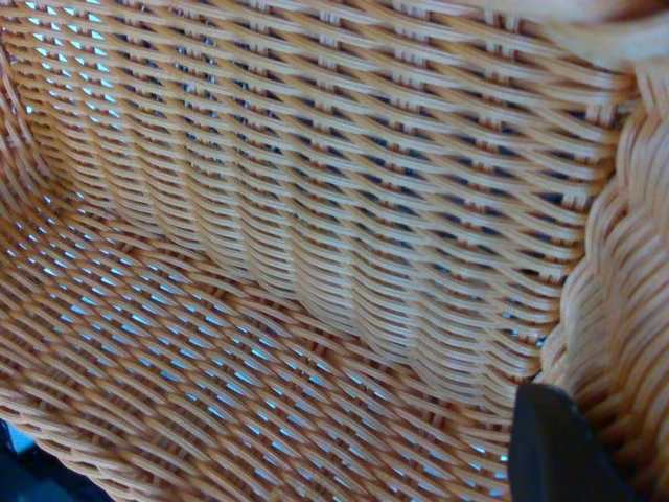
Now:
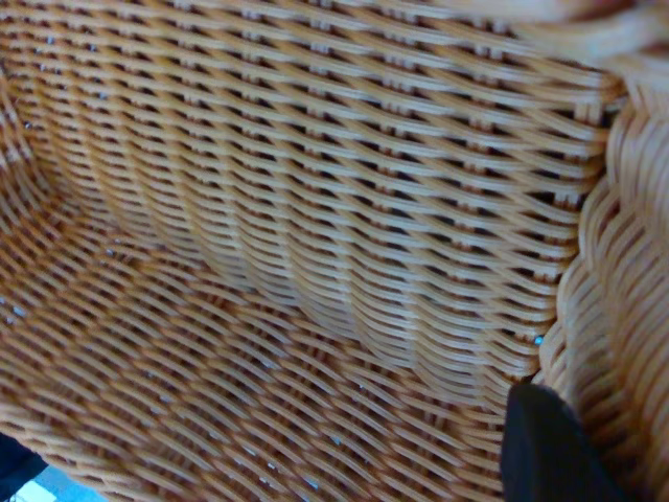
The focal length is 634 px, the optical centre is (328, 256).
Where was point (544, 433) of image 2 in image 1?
on the gripper
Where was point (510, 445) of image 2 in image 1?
on the gripper
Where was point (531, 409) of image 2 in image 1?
on the gripper
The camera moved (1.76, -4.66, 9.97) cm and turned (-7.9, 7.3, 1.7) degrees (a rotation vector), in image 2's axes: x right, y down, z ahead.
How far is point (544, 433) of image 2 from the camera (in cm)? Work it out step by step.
Match in image 1: it moves with the camera, so can't triangulate
Estimated depth ≈ 10.4 cm
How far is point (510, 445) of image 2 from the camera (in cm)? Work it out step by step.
Match in image 1: it moves with the camera, so can't triangulate
Estimated depth ≈ 12.1 cm
